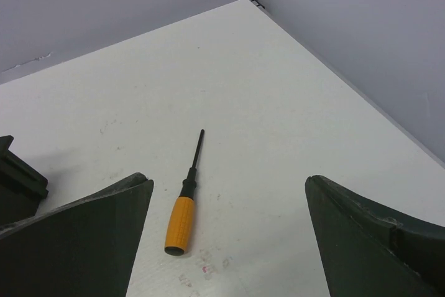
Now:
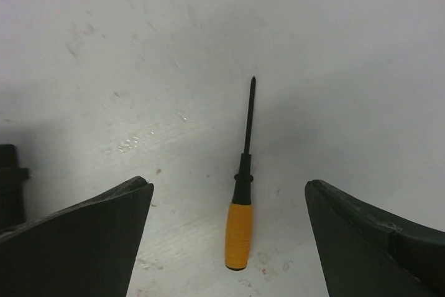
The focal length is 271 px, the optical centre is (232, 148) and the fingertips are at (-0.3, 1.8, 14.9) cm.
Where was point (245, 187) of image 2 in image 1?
[191, 188]
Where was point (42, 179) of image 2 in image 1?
[55, 200]
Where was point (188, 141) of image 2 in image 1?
[155, 168]
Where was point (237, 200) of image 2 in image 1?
[183, 194]
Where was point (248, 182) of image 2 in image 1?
[193, 186]
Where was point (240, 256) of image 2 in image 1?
[180, 236]
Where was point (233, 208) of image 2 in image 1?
[179, 199]
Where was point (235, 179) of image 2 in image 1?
[183, 184]
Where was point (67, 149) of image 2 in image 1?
[77, 180]
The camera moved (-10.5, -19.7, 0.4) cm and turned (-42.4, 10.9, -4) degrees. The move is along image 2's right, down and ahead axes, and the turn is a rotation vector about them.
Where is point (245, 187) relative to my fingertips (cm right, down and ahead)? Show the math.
Same point in image 1: (191, 188)
Lens distortion: small
Corrected for the turn = (191, 188) rotated by (42.4, -10.9, 4) degrees = (124, -46)
Shift in y = -46 − 187 = -233 px
Pixels from centre = -46 − 148 = -194 px
Depth = (focal length × move down − pixels from centre × move ahead) ÷ shift = (271 × (-19.7) − (-194) × 0.4) ÷ (-233) = (-5338.7 − (-77.6)) ÷ (-233) = -5261.1 ÷ (-233) = 22.6 cm
Right of the camera = (x − centre x) × depth ÷ focal length = (245 − 232) × 22.6 ÷ 271 = 1.1 cm
Down from the camera = (y − centre y) × depth ÷ focal length = (187 − 148) × 22.6 ÷ 271 = 3.3 cm
Offset = (right, down, depth) − fingertips = (1.1, 3.3, 22.6) − (-0.3, 1.8, 14.9) = (1.4, 1.5, 7.7) cm
Is that point where the fingertips would close? no
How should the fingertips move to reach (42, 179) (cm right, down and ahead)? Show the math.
Same point in image 1: (55, 200)
Lens distortion: small
Corrected for the turn = (55, 200) rotated by (42.4, -10.9, 4) degrees = (-74, -52)
Shift in y = -52 − 179 = -231 px
Pixels from centre = -52 − 148 = -200 px
Depth = (focal length × move down − pixels from centre × move ahead) ÷ shift = (271 × (-19.7) − (-200) × 0.4) ÷ (-231) = (-5338.7 − (-80)) ÷ (-231) = -5258.7 ÷ (-231) = 22.8 cm
Right of the camera ≈ -16.2 cm
Down from the camera ≈ 2.6 cm
Offset = (right, down, depth) − fingertips = (-16.2, 2.6, 22.8) − (-0.3, 1.8, 14.9) = (-15.9, 0.8, 7.9) cm
Is that point where the fingertips would close? no
